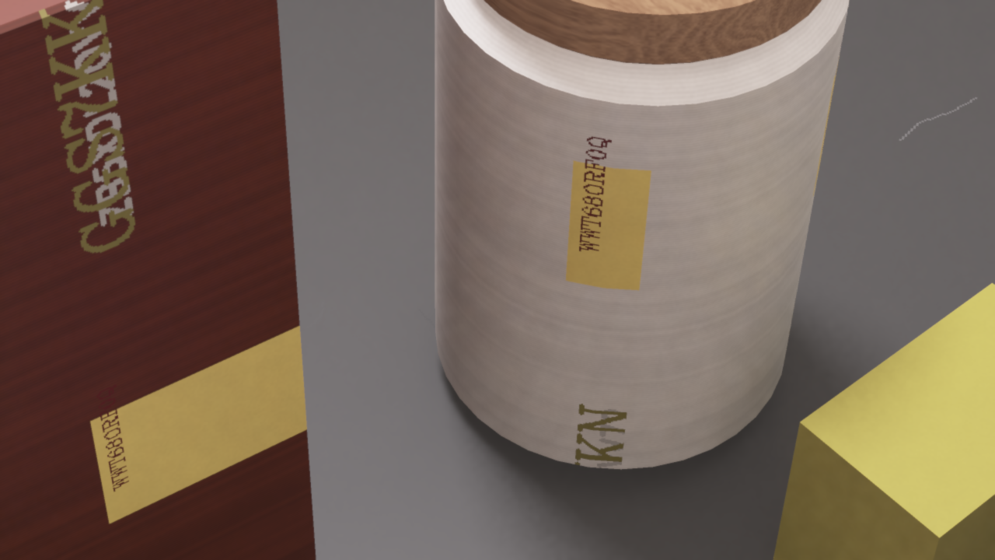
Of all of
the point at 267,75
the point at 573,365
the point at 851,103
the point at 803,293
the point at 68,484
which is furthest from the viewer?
the point at 851,103

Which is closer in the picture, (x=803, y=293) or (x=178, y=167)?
(x=178, y=167)

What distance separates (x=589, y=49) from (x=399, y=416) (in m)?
0.123

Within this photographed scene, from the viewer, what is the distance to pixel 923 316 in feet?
1.622

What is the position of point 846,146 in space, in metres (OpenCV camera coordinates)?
(0.085, -0.032, 0.531)

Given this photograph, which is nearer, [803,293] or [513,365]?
[513,365]

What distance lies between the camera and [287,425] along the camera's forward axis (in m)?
0.396

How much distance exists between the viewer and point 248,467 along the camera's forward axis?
39.8cm

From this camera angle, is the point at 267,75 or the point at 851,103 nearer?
the point at 267,75

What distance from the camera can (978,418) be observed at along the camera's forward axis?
1.366 feet

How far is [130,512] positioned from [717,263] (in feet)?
0.389

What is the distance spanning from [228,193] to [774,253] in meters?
0.124

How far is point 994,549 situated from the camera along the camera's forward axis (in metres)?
0.425

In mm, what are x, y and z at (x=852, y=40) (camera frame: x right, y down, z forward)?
(90, -61, 558)

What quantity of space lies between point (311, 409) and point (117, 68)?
168mm

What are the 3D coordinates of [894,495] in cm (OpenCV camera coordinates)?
(7.3, 4.0, 40.4)

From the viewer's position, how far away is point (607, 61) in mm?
380

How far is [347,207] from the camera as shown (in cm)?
51.4

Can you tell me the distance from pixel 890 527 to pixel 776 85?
8.7 cm

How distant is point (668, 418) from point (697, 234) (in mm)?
54

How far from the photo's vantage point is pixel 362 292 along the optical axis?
1.627 ft

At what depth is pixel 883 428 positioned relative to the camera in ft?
1.359

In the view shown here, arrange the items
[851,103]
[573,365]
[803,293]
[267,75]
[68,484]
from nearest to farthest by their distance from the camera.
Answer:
[267,75] → [68,484] → [573,365] → [803,293] → [851,103]
